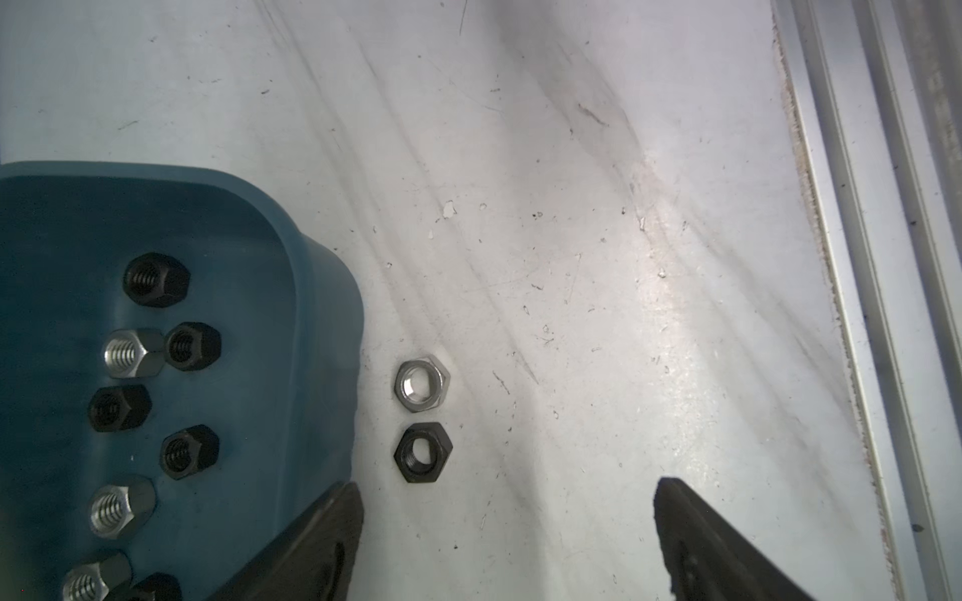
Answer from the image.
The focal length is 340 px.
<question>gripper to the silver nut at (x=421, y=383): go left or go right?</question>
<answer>left</answer>
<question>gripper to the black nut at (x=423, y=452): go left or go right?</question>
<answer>left</answer>
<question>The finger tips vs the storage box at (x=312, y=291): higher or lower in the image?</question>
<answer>lower</answer>
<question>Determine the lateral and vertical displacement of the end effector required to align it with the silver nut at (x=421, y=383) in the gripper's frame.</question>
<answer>left: 36 millimeters, then down: 23 millimeters</answer>
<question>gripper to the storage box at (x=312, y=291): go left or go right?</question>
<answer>left</answer>
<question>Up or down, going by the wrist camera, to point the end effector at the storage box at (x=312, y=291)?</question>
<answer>up</answer>
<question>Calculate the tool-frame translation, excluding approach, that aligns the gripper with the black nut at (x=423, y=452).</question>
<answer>left: 34 millimeters, then down: 48 millimeters</answer>
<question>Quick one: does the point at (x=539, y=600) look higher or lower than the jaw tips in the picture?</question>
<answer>lower</answer>
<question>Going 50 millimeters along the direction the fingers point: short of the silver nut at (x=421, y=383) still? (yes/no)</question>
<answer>yes</answer>
